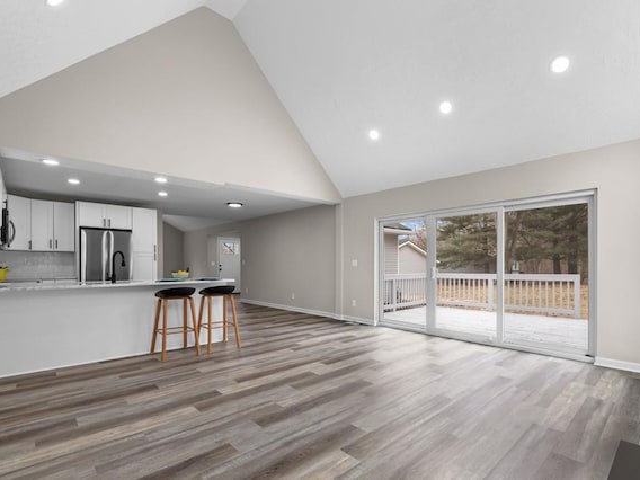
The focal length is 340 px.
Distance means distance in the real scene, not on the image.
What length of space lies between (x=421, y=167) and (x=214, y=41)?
342cm

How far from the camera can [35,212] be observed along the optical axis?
5.81 metres

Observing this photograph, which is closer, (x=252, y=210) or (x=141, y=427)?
(x=141, y=427)

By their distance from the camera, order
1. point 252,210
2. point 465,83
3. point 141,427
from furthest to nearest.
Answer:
point 252,210, point 465,83, point 141,427

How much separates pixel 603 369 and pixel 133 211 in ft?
24.7

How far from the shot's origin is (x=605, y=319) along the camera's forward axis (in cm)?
380

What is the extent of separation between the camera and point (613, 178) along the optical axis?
3.77 m

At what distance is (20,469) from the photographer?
2003 mm

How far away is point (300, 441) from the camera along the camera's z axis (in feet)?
7.57

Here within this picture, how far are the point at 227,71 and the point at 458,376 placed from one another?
15.7 feet

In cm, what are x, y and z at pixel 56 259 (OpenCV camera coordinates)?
(-483, 36, 627)

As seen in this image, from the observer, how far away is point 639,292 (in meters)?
3.59

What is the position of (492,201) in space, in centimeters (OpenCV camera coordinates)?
(242, -54, 473)

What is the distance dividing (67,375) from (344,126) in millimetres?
4707

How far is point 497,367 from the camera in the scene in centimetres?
379

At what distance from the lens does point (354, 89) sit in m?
4.63

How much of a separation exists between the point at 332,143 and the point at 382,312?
317 centimetres

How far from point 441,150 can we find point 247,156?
111 inches

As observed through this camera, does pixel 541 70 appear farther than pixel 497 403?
Yes

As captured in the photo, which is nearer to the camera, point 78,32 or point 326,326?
point 78,32

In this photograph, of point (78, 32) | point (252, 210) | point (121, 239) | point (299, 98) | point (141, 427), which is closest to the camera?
point (141, 427)

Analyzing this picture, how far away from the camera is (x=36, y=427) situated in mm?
2493

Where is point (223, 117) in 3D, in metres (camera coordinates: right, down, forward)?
(-1.34, -1.71, 4.75)
